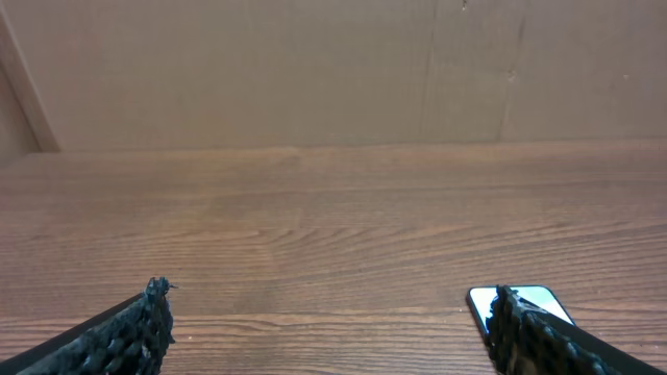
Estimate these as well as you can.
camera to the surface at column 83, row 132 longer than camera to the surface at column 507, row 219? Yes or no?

Yes.

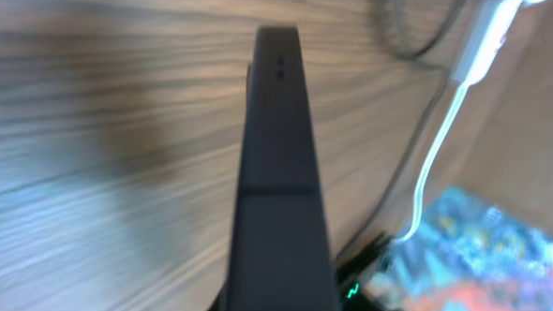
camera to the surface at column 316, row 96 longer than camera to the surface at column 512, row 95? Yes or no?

No.

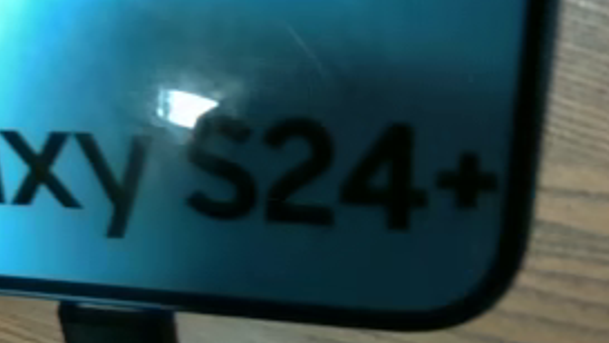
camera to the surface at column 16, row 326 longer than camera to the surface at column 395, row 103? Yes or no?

Yes.

